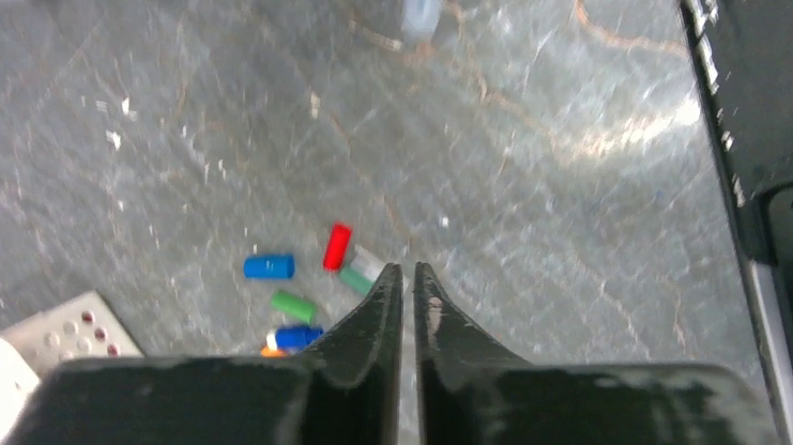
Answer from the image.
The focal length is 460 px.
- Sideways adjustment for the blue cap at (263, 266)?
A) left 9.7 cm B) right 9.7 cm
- A
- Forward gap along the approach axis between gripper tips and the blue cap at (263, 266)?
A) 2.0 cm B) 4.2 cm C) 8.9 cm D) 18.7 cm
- C
